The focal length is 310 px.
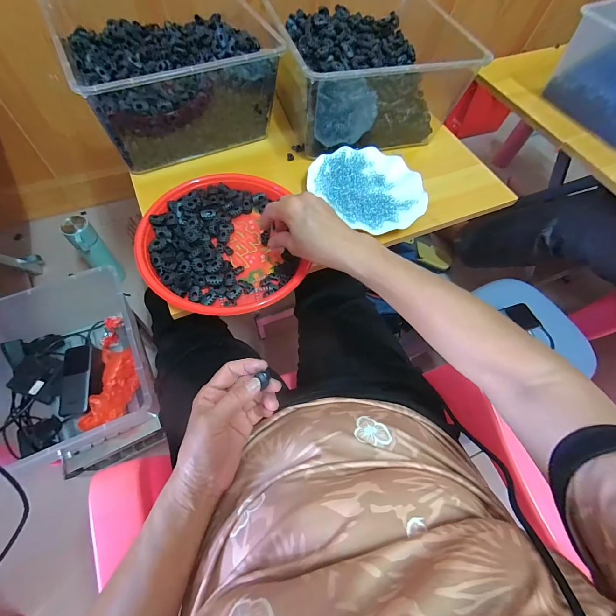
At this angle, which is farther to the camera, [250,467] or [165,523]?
[250,467]

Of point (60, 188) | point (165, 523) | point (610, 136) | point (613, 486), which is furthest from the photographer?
point (60, 188)

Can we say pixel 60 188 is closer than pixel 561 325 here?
No

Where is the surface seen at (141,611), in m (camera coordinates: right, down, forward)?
(-0.131, 0.236, 0.238)

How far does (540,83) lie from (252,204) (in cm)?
76.9

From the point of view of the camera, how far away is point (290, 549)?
0.24m

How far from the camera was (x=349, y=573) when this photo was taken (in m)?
0.21

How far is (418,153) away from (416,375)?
0.43 metres

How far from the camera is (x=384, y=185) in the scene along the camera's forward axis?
0.53 meters

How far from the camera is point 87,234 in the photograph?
0.78 metres

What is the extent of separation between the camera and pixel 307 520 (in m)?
0.25

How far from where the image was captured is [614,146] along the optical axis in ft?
2.16

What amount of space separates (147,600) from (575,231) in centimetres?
99.1

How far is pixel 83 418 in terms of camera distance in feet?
1.75

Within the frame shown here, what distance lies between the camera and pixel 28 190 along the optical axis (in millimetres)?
937

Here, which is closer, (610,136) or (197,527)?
(197,527)

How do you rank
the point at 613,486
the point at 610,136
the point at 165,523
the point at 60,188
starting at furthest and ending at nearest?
the point at 60,188, the point at 610,136, the point at 165,523, the point at 613,486

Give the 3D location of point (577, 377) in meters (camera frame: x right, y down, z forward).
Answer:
(0.220, 0.057, 0.275)

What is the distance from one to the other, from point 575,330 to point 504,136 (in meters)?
1.07

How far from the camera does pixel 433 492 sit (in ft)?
0.89

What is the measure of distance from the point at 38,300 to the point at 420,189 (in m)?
0.76

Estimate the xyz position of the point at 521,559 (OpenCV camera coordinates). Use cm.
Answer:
(13.6, 16.2, 21.4)

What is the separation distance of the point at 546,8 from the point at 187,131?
147.3 centimetres
